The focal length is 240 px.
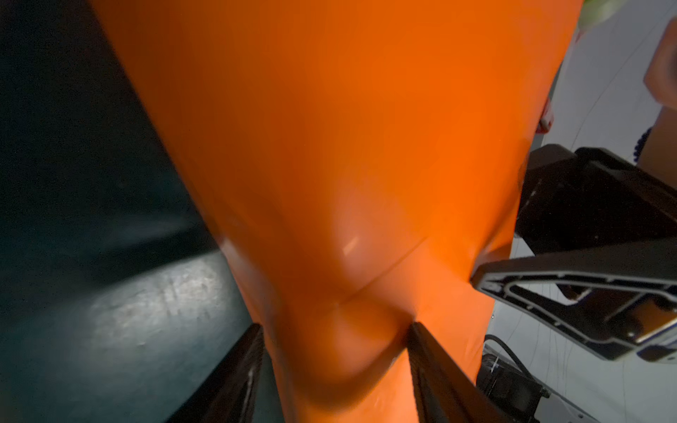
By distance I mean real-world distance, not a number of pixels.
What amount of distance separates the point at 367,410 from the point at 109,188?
0.403 ft

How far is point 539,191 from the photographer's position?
0.15m

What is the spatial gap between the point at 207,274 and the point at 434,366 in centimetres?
9.6

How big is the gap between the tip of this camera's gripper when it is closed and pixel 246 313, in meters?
0.06

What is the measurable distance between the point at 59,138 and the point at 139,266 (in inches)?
1.80

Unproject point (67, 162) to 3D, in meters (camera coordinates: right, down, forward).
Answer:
(-0.080, -0.012, 0.070)

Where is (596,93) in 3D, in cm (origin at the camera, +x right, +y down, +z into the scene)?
(50.0, -20.1, 45.2)

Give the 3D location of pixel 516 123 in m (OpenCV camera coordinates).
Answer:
(0.063, -0.027, 0.083)

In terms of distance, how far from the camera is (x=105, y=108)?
7.2 centimetres

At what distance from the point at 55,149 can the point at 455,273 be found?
0.15 meters

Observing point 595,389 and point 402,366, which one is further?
point 595,389

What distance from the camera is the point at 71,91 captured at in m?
0.07

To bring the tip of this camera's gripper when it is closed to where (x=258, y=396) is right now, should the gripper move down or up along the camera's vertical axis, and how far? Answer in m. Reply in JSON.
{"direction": "down", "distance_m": 0.062}

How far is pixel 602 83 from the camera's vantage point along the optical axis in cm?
44.2

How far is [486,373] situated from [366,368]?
49.8 centimetres

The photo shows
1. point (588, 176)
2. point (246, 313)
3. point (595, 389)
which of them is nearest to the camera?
point (246, 313)

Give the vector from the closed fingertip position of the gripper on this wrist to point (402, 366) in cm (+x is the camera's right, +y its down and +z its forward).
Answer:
(2.8, 1.4, 0.6)

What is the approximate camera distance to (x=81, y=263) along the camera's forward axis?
0.08 meters

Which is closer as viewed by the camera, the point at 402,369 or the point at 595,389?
the point at 402,369

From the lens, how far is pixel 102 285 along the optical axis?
0.275ft

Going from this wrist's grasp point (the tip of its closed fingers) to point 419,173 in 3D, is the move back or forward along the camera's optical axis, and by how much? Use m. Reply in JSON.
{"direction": "back", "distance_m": 0.031}

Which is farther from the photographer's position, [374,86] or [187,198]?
[187,198]

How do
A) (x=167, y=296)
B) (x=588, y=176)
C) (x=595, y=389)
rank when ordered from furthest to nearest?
1. (x=595, y=389)
2. (x=588, y=176)
3. (x=167, y=296)

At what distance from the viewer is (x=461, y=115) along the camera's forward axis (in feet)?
0.21

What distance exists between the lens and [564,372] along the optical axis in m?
0.64

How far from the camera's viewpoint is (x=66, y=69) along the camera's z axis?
0.07m

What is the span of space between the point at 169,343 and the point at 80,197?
6.7cm
